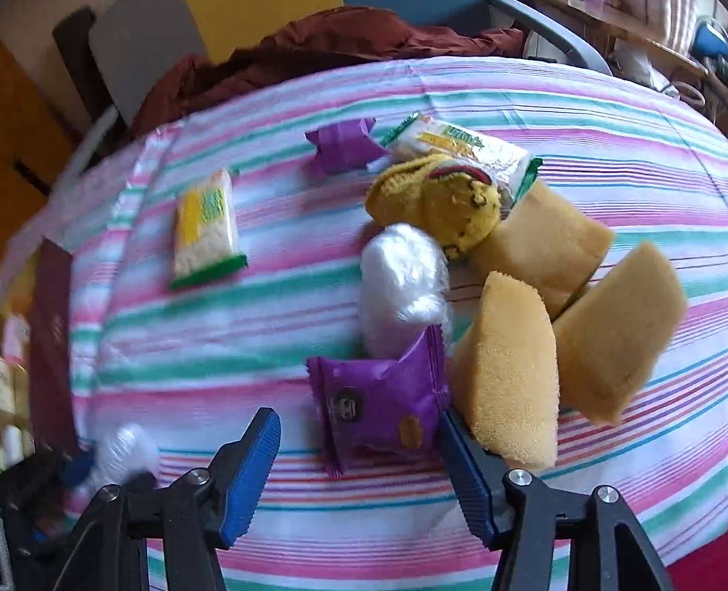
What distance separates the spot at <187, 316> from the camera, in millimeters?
197 millimeters
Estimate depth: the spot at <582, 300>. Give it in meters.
0.121 meters
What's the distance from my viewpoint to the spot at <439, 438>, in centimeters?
10.7 centimeters
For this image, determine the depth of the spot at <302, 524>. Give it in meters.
0.129 meters
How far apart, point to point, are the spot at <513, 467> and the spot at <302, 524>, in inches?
4.3 inches
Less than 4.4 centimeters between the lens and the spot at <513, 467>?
no
